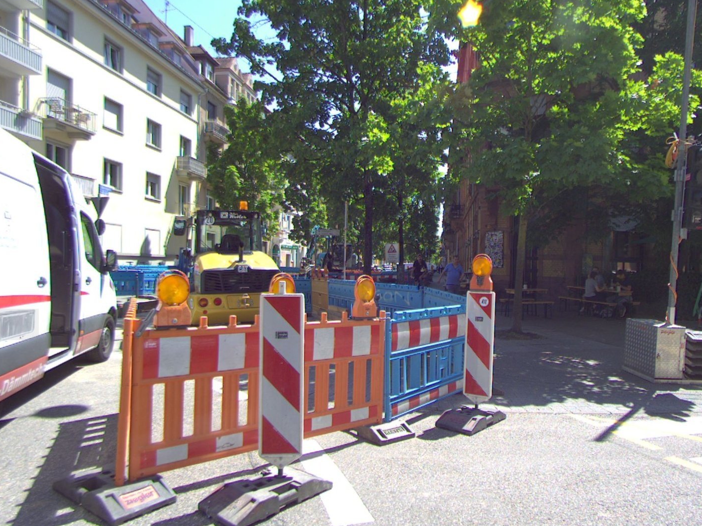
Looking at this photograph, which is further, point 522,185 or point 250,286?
point 522,185

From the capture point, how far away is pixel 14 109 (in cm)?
398

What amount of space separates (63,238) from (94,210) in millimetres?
1792

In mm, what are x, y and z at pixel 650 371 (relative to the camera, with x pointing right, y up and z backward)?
(4387, -1523, -6910)

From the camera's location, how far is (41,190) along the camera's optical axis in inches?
164

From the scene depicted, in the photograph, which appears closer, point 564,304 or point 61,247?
point 61,247

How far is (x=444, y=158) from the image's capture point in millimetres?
10287

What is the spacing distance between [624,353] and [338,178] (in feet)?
49.0

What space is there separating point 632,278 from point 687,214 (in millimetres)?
8002

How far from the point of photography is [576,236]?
1736 cm

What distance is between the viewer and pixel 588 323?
1178 cm

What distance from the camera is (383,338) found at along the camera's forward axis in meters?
4.46

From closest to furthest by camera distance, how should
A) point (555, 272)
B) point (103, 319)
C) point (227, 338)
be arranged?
point (103, 319) → point (227, 338) → point (555, 272)

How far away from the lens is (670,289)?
46.0 feet

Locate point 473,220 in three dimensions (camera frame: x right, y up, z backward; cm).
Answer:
(690, 228, -2709)

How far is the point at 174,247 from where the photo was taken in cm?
3453

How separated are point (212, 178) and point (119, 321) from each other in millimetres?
28561

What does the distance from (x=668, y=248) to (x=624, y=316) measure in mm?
2767

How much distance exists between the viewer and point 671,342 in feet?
21.7

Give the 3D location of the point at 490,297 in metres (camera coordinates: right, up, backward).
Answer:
(1.49, -0.35, -5.13)

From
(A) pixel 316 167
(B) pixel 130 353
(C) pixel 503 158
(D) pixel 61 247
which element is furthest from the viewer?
(A) pixel 316 167

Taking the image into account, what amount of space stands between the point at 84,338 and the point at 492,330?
484 centimetres

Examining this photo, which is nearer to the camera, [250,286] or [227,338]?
[250,286]
